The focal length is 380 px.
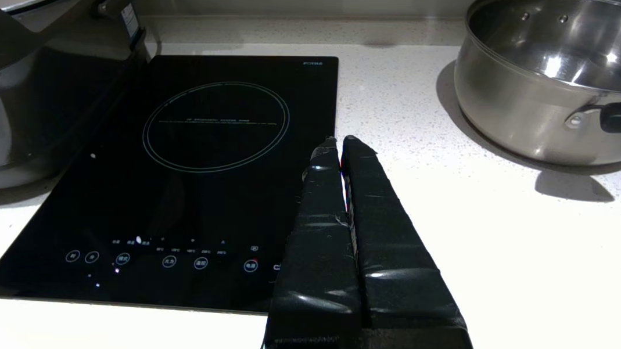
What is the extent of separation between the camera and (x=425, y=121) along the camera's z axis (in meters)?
0.487

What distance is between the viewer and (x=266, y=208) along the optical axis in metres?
0.395

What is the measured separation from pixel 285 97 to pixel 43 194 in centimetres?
31.6

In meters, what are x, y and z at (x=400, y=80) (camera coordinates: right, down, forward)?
(0.134, -0.141, 0.556)

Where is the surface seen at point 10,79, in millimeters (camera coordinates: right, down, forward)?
(-277, -87, 340)

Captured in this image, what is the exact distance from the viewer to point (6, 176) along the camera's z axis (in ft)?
1.257

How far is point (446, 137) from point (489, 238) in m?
0.146

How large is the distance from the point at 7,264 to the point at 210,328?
0.217 m

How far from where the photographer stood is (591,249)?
361 mm

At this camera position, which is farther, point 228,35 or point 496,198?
point 228,35

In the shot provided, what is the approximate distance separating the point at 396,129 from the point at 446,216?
0.460 feet

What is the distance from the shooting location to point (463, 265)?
0.351 m

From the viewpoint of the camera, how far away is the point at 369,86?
0.550 meters

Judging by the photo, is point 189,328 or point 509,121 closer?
point 189,328

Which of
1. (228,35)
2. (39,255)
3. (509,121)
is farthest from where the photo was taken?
(228,35)

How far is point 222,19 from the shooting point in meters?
0.641

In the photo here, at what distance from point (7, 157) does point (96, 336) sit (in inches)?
8.06

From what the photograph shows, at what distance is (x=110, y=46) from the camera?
47.0cm

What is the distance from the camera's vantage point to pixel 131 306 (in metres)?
0.329

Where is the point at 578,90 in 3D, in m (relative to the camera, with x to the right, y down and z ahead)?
(0.257, -0.080, 0.351)

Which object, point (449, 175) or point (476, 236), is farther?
point (449, 175)

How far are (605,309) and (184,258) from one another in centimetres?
38.2

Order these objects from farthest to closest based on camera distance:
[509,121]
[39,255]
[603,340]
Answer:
[509,121]
[39,255]
[603,340]
